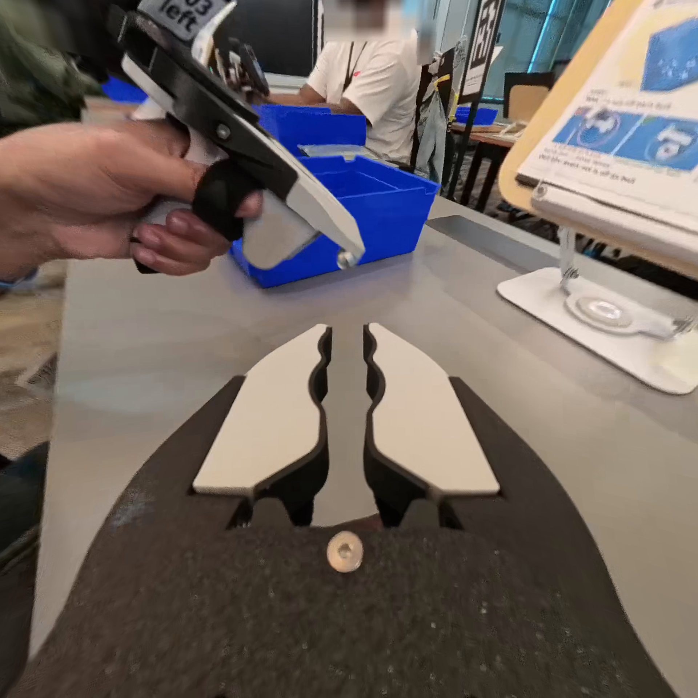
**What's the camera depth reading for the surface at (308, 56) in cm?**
Estimated at 321 cm.

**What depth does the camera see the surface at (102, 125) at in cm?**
Maybe 15 cm.

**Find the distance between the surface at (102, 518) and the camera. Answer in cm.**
The surface at (102, 518) sits about 18 cm away.

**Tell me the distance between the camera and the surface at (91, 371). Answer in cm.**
26 cm, roughly.

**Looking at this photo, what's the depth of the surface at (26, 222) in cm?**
16 cm.

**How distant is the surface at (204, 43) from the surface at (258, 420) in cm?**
About 202 cm, straight-line.

